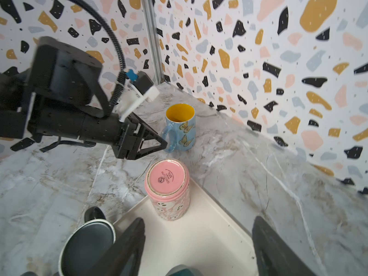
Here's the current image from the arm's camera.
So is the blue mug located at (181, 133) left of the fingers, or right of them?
Going by the photo, left.
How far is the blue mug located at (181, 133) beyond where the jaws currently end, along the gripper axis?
0.329 metres ahead.
